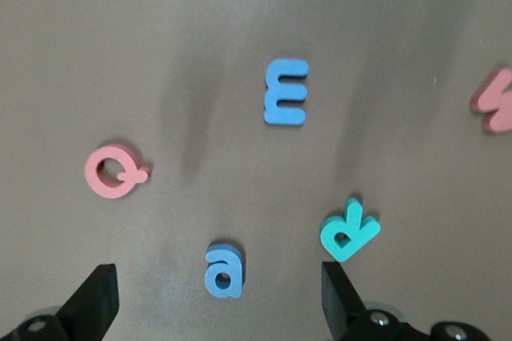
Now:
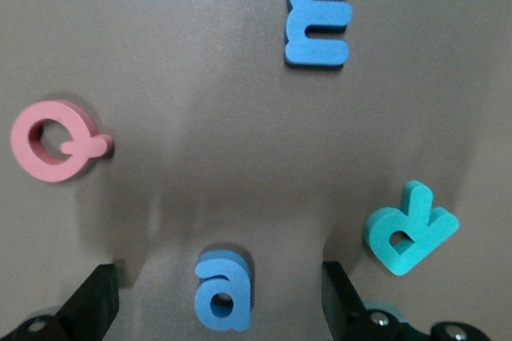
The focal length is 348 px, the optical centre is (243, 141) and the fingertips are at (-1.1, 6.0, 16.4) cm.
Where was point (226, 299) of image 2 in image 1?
[225, 277]
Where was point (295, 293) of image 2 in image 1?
[273, 273]
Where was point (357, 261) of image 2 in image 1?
[315, 252]
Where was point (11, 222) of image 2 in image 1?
[82, 224]
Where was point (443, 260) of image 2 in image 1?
[370, 252]
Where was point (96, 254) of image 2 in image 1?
[139, 246]
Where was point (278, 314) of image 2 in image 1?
[262, 287]
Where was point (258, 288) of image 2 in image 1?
[248, 269]
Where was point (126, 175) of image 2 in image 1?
[160, 193]
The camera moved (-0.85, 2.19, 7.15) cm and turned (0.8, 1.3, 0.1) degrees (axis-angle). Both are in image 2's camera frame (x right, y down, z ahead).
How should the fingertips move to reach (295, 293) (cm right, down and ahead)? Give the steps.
In image 1: (273, 273)
Lens distortion: small
Corrected for the turn = (273, 273) rotated by (-0.8, -1.3, -0.1) degrees = (265, 278)
Disparity in x = 265 - 295 = -30 px
Pixels from centre = 265 - 243 = 22 px
Depth = (focal length * move right - pixels from centre * move ahead) / disparity = (348 * (-0.85) - 22 * 7.15) / (-30) = (-295.8 - 157.3) / (-30) = -453.1 / (-30) = 15.1 cm
Right of the camera = (x - centre x) * depth / focal length = (295 - 243) * 15.1 / 348 = 2.3 cm
Down from the camera = (y - centre y) * depth / focal length = (293 - 141) * 15.1 / 348 = 6.6 cm
From the fingertips = (right, down, depth) - fingertips = (2.3, 6.6, 15.1) - (-1.1, 6.0, 16.4) = (3.4, 0.6, -1.3) cm
Between the fingers? maybe
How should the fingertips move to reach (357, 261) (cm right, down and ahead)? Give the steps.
In image 1: (315, 252)
Lens distortion: small
Corrected for the turn = (315, 252) rotated by (-0.8, -1.3, -0.1) degrees = (307, 257)
Disparity in x = 307 - 357 = -50 px
Pixels from centre = 307 - 243 = 64 px
Depth = (focal length * move right - pixels from centre * move ahead) / disparity = (348 * (-0.85) - 64 * 7.15) / (-50) = (-295.8 - 457.6) / (-50) = -753.4 / (-50) = 15.1 cm
Right of the camera = (x - centre x) * depth / focal length = (357 - 243) * 15.1 / 348 = 4.9 cm
Down from the camera = (y - centre y) * depth / focal length = (261 - 141) * 15.1 / 348 = 5.2 cm
From the fingertips = (right, down, depth) - fingertips = (4.9, 5.2, 15.1) - (-1.1, 6.0, 16.4) = (6.0, -0.8, -1.3) cm
Between the fingers? no
